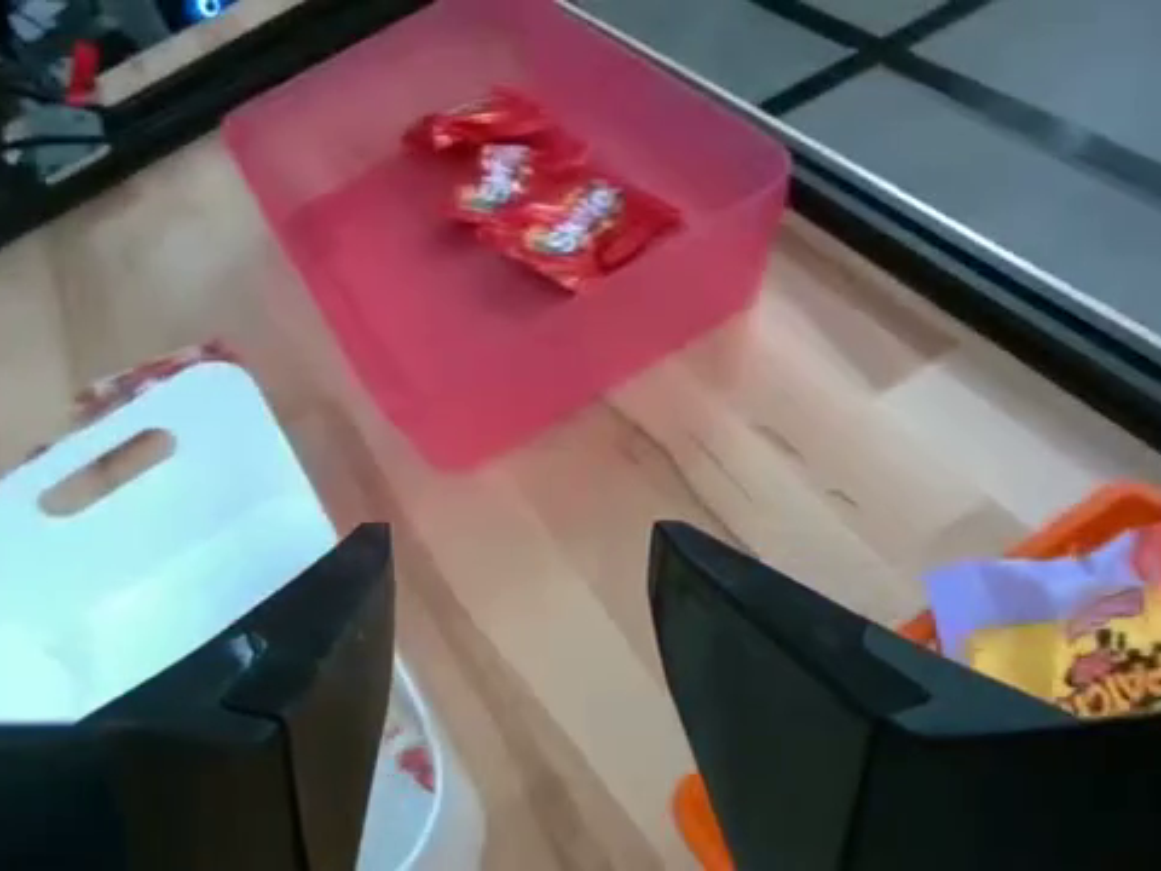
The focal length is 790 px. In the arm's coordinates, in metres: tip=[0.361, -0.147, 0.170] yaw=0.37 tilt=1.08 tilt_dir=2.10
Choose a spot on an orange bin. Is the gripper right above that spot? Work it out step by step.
Orange bin: at (1125, 506)
Where the gripper would land: (663, 847)
Error right in the image ≈ 0.134 m
Error up in the image ≈ 0.062 m
Image right, in the arm's axes = (cos(yaw), sin(yaw)) = (cos(0.37), sin(0.37)) = (0.932, 0.362)
Image up, in the arm's axes = (-sin(yaw), cos(yaw)) = (-0.362, 0.932)
Move = error right · image right + error up · image up = 0.134 · (0.932, 0.362) + 0.062 · (-0.362, 0.932) = (0.102, 0.106) m
Goal = tip + move = (0.361, -0.147) + (0.102, 0.106) = (0.463, -0.041) m
Distance to move = √(0.102² + 0.106²) = 0.147 m
Lined up (within 0.02 m)? 0.147 ≥ 0.02, so no
